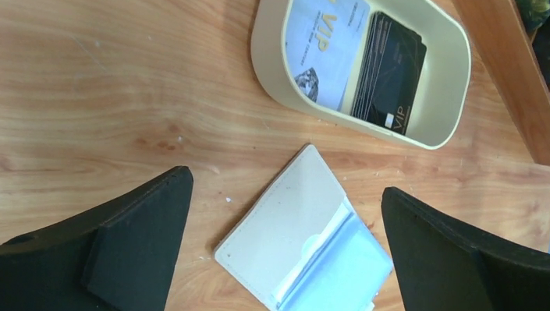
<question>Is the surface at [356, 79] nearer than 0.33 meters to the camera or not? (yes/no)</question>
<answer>yes</answer>
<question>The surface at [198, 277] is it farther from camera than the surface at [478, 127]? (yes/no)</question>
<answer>no</answer>
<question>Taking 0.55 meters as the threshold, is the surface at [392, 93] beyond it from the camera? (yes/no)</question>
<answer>no</answer>
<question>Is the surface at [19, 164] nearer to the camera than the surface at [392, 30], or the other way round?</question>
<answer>surface at [19, 164]</answer>
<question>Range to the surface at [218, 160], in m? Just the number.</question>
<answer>0.211</answer>
